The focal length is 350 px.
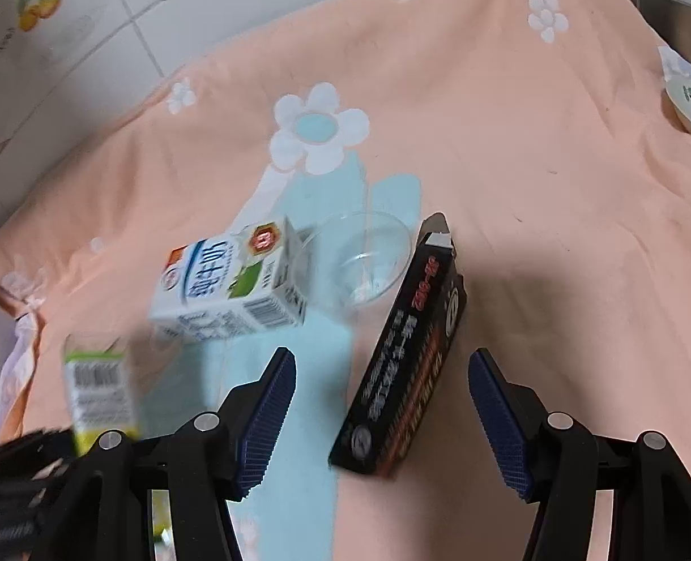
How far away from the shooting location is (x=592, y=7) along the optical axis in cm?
17.9

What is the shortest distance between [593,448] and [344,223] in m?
0.227

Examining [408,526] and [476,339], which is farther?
[476,339]

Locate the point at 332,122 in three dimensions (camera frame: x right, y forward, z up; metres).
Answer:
(-0.015, 0.315, 0.153)

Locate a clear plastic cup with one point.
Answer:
(369,261)

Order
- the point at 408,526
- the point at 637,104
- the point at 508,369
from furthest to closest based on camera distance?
1. the point at 637,104
2. the point at 508,369
3. the point at 408,526

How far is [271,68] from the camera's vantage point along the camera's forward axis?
10.98 inches

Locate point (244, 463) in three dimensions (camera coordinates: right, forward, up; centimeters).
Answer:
(-2.4, 7.1, -4.3)

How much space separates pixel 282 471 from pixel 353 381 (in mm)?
65

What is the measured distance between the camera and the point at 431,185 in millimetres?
254

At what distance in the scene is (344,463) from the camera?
0.395 feet

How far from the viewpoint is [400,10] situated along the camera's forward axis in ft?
0.824

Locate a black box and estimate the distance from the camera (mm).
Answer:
[408,363], 135 mm

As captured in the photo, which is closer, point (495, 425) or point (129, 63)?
point (495, 425)

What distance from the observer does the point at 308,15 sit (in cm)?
25.9

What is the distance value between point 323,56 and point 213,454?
0.325 m

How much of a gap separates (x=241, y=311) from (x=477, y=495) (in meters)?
0.162

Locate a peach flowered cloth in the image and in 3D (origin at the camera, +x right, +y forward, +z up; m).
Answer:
(550,165), at (0.156, 0.223, 0.088)

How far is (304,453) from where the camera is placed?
0.170 m

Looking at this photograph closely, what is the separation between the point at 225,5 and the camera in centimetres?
24.5
